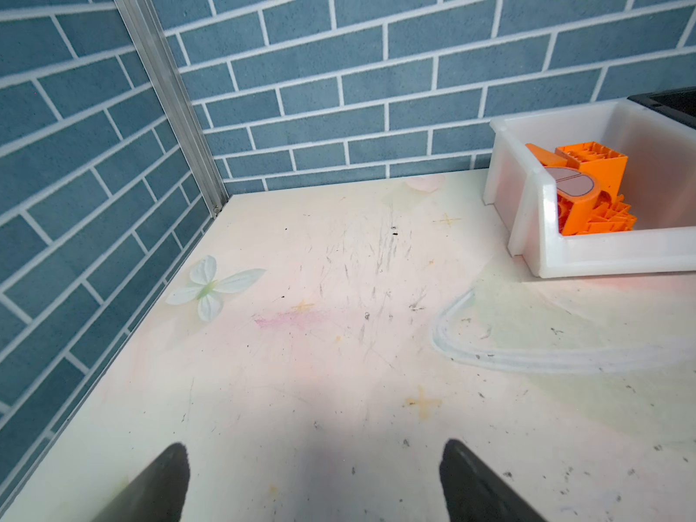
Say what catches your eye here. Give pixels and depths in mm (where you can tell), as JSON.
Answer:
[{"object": "white bin", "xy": [629, 257], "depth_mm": 243}, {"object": "black bin", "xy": [692, 104]}]

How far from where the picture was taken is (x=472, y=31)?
1.225 ft

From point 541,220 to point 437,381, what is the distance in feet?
0.472

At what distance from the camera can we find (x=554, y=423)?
0.636ft

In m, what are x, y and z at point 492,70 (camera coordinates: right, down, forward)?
(0.173, -0.217, 0.397)

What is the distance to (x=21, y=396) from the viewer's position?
0.241 meters

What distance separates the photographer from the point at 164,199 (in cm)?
43.2

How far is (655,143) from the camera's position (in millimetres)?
295

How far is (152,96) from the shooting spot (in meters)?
0.415

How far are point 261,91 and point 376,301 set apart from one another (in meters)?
0.328

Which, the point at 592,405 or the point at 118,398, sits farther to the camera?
the point at 118,398

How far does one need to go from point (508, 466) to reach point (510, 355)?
0.248 feet

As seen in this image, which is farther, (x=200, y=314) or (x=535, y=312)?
(x=200, y=314)

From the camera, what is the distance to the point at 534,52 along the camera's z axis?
0.388 metres

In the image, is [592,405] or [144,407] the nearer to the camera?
[592,405]

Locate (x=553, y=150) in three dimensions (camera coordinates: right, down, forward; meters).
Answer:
(0.231, -0.116, 0.373)

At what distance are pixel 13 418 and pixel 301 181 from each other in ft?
1.433

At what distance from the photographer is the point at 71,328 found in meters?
0.288
